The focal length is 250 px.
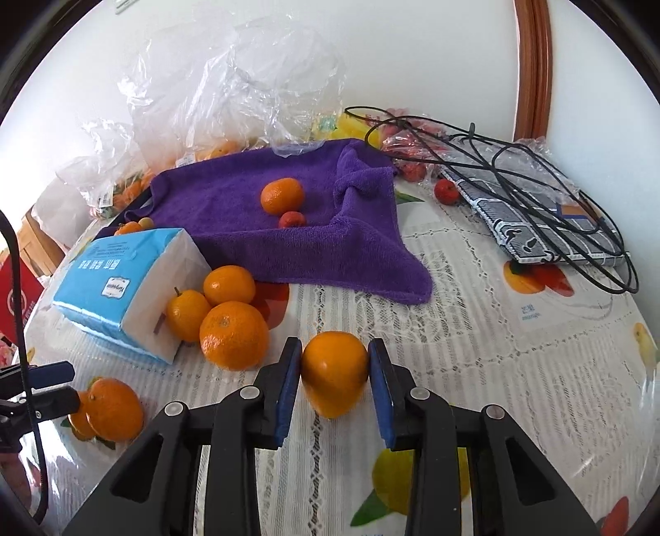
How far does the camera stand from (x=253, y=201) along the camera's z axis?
26.7 cm

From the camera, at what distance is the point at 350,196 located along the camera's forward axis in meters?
0.19

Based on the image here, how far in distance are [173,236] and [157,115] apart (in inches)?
10.06

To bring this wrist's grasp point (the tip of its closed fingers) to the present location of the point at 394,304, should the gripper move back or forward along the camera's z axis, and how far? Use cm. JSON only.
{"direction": "forward", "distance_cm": 3.4}

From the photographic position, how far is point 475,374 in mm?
122

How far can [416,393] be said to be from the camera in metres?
0.08

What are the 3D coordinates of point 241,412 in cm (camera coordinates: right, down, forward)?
(-2.8, 4.0, 6.6)

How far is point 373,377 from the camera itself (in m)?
0.10

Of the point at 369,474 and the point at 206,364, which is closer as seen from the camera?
the point at 369,474

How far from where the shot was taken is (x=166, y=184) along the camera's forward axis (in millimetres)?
330

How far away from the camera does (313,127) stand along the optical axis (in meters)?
0.30

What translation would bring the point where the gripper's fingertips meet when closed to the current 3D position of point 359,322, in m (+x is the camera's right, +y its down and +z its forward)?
(0.014, -0.010, 0.028)

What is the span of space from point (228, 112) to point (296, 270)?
287mm

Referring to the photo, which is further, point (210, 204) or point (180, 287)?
point (210, 204)

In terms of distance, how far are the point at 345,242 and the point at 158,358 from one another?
14.6 centimetres

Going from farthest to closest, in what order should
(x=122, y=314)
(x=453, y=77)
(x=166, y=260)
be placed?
(x=453, y=77) → (x=166, y=260) → (x=122, y=314)

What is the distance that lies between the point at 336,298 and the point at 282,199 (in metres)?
0.11

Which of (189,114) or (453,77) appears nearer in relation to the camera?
(189,114)

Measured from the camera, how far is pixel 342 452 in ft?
0.34

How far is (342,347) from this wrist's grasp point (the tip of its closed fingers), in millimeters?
26

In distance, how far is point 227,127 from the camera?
0.31 metres

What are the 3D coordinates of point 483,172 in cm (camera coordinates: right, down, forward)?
(17.0, -12.4, 23.6)

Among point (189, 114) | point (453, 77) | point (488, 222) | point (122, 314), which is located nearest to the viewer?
point (122, 314)

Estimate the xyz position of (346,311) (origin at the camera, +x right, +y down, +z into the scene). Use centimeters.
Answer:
(0.8, 2.0, 16.3)

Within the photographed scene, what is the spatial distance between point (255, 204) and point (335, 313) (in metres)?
0.17

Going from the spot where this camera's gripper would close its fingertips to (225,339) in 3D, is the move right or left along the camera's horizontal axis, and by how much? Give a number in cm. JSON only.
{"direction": "left", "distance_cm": 5.9}

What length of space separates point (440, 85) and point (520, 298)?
16.88 inches
